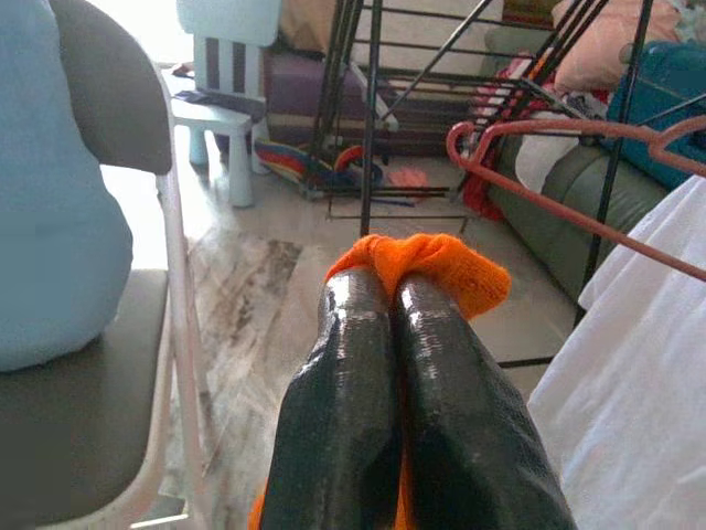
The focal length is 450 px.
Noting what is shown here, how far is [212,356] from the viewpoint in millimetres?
955

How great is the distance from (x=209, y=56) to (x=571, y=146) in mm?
1083

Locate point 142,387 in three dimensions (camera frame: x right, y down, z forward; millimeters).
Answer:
(-220, 127, 457)

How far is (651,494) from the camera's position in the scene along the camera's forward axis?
58.5 cm

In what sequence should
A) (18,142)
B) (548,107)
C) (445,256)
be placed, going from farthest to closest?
(548,107) > (18,142) > (445,256)

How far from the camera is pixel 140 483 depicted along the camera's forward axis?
387 millimetres

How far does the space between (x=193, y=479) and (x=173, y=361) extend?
0.532 feet

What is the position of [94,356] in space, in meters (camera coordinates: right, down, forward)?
(-0.282, 0.099, 0.477)

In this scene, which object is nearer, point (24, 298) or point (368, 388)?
point (368, 388)

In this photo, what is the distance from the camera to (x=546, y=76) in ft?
3.79

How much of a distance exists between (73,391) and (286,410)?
477 mm

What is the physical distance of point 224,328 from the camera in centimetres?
101.6

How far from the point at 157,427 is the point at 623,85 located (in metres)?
1.04

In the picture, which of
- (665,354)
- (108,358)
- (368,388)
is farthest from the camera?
(665,354)

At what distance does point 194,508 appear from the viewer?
57.2 centimetres

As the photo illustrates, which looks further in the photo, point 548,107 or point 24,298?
point 548,107

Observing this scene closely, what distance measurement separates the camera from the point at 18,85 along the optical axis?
1.279ft

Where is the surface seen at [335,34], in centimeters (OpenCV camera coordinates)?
(-4.4, -48.7, 94.8)

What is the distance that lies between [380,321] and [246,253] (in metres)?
1.20

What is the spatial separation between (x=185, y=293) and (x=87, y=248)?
0.12m

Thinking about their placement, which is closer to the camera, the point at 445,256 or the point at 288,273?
the point at 445,256

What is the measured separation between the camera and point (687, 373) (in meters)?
0.55

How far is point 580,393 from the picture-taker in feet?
2.50
